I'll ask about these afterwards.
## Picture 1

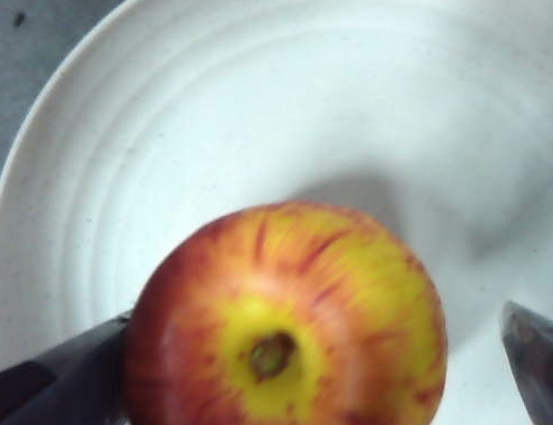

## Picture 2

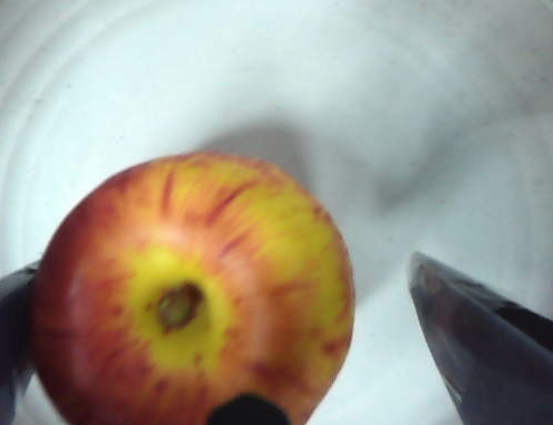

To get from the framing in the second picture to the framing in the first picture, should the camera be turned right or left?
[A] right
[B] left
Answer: B
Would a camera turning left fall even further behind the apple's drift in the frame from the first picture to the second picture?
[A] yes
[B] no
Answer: B
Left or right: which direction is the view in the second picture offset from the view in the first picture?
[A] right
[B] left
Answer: A
